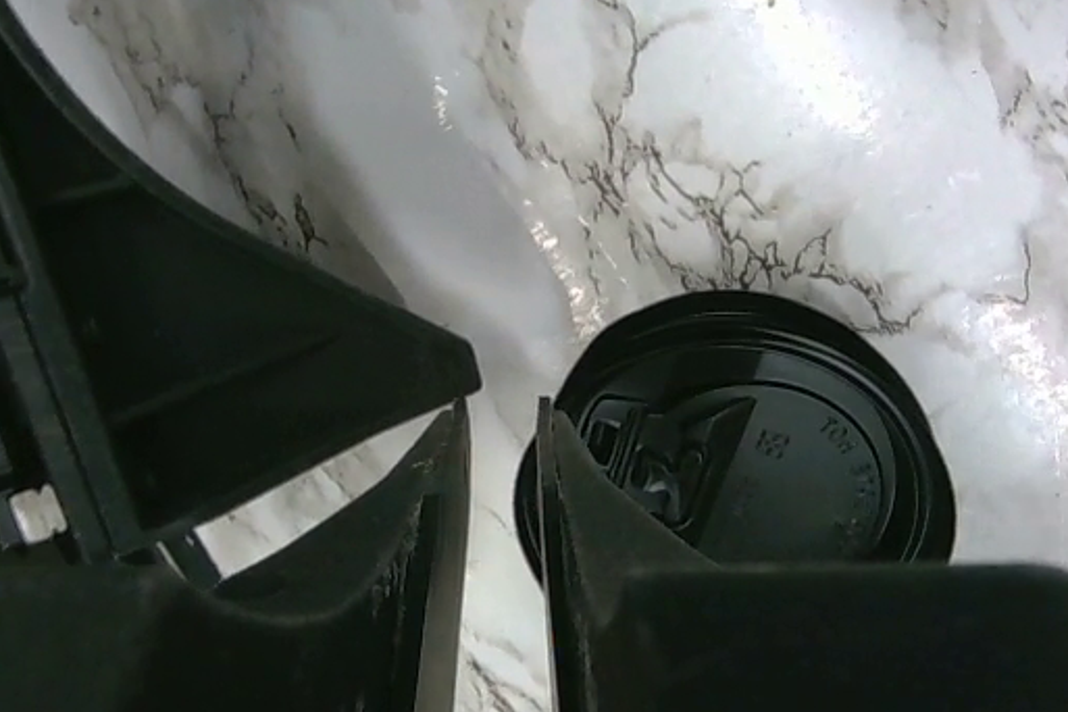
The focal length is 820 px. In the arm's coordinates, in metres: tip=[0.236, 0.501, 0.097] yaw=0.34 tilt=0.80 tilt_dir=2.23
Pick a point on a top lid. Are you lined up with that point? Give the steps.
Top lid: at (760, 450)
Where the gripper would land if lowered vertically: (564, 382)
Gap right in the picture: about 0.044 m
Gap up in the picture: about -0.014 m
Picture right, in the arm's axes = (cos(yaw), sin(yaw)) = (cos(0.34), sin(0.34)) = (0.943, 0.333)
Picture up, in the arm's axes = (-sin(yaw), cos(yaw)) = (-0.333, 0.943)
Move = gap right * picture right + gap up * picture up = 0.044 * (0.943, 0.333) + (-0.014) * (-0.333, 0.943) = (0.046, 0.001) m
New position = tip + move = (0.236, 0.501) + (0.046, 0.001) = (0.282, 0.502) m
Distance to move = sqrt(0.046^2 + 0.001^2) = 0.046 m
Lined up (within 0.02 m)? 0.046 >= 0.02, so no
